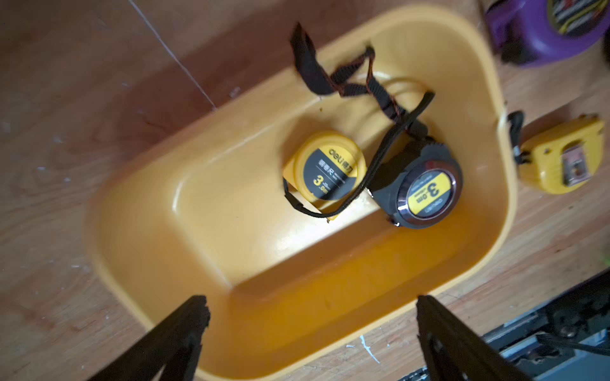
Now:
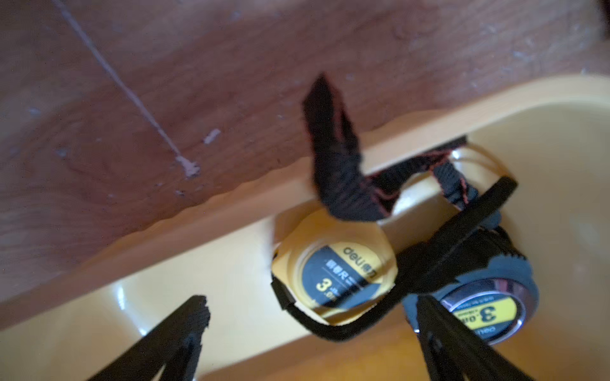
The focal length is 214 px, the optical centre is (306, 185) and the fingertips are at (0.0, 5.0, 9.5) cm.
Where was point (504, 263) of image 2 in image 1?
[429, 149]
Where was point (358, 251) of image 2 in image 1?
[338, 152]
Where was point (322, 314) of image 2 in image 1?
[320, 206]
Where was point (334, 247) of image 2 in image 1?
[323, 149]
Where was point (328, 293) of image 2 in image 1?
[322, 187]
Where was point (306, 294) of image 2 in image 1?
[307, 188]
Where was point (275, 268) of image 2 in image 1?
[284, 171]
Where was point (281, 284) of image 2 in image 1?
[291, 192]
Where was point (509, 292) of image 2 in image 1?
[440, 168]
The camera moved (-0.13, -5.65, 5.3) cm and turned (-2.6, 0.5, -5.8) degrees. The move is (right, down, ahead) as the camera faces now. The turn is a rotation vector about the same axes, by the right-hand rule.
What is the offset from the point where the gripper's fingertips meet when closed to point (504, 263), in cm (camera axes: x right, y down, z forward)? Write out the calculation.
In image 1: (429, 149)
Lens distortion: small
Without the rotation = (429, 149) rotated by (2.6, -0.5, 5.8) degrees = (431, 152)
Shift in y = 152 − 263 = -111 px
Pixels from centre = 152 − 185 = -33 px
Depth = (focal length × move down − pixels from centre × move ahead) / shift = (214 × (-5.65) − (-33) × 5.3) / (-111) = (-1209.1 − (-174.9)) / (-111) = -1034.2 / (-111) = 9.3 cm
Right of the camera ≈ 8.6 cm
Down from the camera ≈ 3.2 cm
From the fingertips = (right, down, depth) − fingertips = (8.6, 3.2, 9.3) − (0.0, 5.0, 9.5) = (8.6, -1.8, -0.2) cm
Is that point where the fingertips would close? no
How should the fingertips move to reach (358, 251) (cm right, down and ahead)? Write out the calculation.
In image 1: (338, 152)
Lens distortion: small
Without the rotation = (338, 152) rotated by (2.6, -0.5, 5.8) degrees = (340, 145)
Shift in y = 145 − 251 = -106 px
Pixels from centre = 145 − 185 = -40 px
Depth = (focal length × move down − pixels from centre × move ahead) / shift = (214 × (-5.65) − (-40) × 5.3) / (-106) = (-1209.1 − (-212)) / (-106) = -997.1 / (-106) = 9.4 cm
Right of the camera ≈ 2.3 cm
Down from the camera ≈ 2.7 cm
From the fingertips = (right, down, depth) − fingertips = (2.3, 2.7, 9.4) − (0.0, 5.0, 9.5) = (2.3, -2.3, -0.1) cm
Is that point where the fingertips would close? no
